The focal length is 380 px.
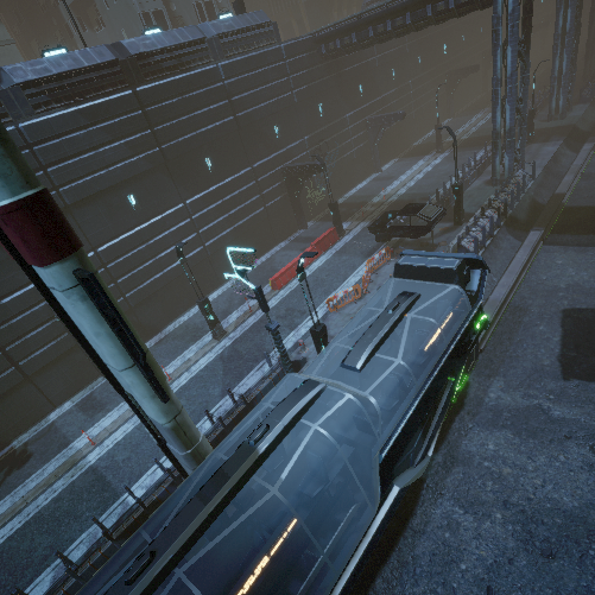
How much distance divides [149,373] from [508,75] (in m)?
26.3

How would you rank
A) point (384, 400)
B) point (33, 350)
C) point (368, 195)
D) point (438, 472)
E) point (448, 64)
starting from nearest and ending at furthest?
point (384, 400), point (438, 472), point (33, 350), point (368, 195), point (448, 64)

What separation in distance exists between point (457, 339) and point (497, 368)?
18.9ft

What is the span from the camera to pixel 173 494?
1246 cm

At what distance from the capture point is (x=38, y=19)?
42.1 m

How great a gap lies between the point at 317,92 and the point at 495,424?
27334 mm

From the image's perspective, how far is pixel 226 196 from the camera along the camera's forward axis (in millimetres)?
25680

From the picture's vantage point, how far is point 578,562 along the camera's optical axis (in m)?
9.03

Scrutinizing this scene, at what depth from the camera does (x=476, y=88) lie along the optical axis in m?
54.5

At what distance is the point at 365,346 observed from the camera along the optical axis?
9.45 m

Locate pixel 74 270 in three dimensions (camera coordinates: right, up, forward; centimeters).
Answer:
(-404, 47, 689)

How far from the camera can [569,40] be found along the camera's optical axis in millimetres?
32489

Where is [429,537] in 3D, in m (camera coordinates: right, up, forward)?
(3.77, -6.89, 10.39)

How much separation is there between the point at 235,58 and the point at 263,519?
1024 inches

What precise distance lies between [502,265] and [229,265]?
1678 centimetres

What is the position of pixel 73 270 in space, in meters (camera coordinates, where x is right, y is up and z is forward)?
(-4.07, 0.47, 6.91)

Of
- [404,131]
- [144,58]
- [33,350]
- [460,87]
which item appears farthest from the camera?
[460,87]

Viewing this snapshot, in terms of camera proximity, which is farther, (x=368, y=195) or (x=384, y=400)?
(x=368, y=195)

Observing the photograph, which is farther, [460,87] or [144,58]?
[460,87]

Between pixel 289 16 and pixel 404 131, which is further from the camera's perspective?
pixel 289 16

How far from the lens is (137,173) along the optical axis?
2091cm

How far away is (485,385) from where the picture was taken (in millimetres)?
14403

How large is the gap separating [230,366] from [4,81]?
51.8ft
